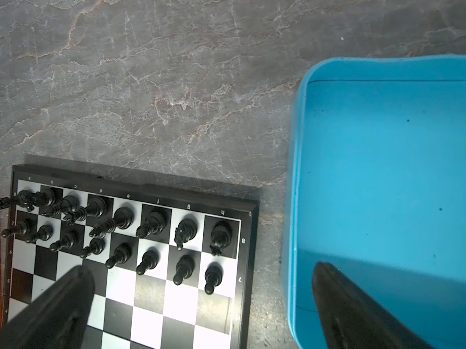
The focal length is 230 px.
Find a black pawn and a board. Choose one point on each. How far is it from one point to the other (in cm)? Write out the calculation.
Black pawn: pixel (185, 266), depth ≈ 20.5 cm
Board: pixel (148, 313), depth ≈ 22.1 cm
Gap in the image plane ≈ 6.2 cm
Depth gap = 22.1 - 20.5 = 1.6 cm
Straight-line distance = √(gap in the image plane² + depth gap²) = √(6.2² + 1.6²) = 6.4 cm
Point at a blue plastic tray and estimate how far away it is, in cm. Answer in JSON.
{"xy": [413, 172], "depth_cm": 18.0}
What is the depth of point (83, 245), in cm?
24.0
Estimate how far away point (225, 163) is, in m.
0.221
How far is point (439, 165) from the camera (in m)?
0.175
